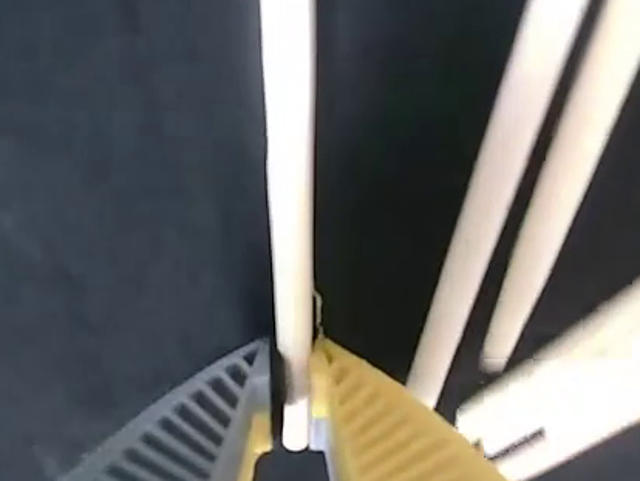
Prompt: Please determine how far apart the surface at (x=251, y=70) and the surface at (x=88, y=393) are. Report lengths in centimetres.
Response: 7.4

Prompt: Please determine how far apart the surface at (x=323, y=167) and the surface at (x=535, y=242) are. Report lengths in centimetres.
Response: 3.3

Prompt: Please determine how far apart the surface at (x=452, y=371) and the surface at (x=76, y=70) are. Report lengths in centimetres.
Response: 7.9

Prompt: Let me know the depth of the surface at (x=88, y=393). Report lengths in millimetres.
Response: 129

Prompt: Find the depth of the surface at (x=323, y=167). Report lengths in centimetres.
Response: 9.8

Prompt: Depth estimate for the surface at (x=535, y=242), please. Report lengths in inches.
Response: 4.0

